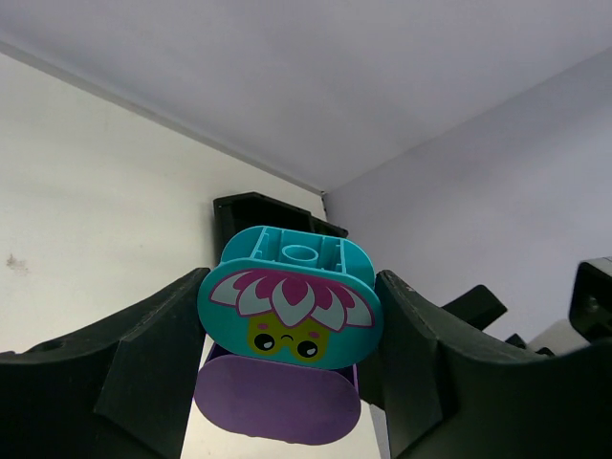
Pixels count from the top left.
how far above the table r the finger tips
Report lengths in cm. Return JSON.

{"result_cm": 32.9}

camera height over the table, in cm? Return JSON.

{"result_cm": 41.7}

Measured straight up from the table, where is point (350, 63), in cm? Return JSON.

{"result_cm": 26.5}

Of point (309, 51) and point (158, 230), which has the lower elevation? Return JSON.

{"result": "point (158, 230)"}

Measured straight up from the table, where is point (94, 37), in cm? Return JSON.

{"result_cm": 5.2}

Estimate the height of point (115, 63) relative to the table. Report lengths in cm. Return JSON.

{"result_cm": 3.2}

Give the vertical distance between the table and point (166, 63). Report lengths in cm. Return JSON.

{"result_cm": 7.5}

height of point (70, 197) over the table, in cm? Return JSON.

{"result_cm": 0.0}

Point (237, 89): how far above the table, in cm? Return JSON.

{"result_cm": 10.5}

